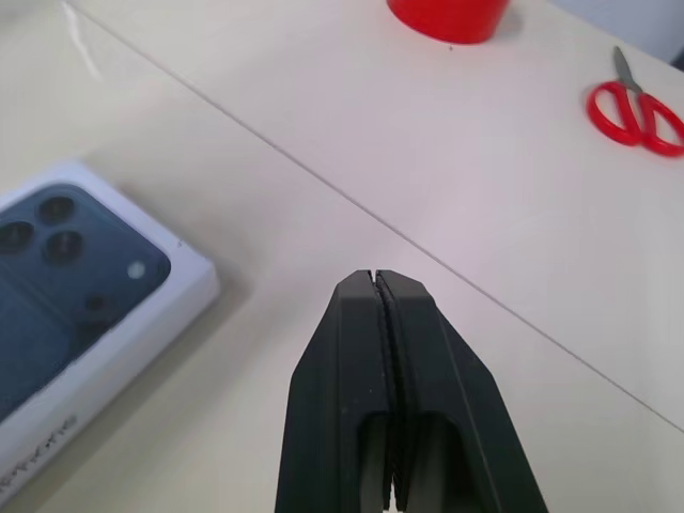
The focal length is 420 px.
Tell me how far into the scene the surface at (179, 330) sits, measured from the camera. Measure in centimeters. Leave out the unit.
18.5
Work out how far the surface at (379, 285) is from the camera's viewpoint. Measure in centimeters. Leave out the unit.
8.3
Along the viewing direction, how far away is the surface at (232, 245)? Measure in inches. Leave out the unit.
8.9
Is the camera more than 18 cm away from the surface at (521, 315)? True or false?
true
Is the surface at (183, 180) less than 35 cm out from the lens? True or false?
true
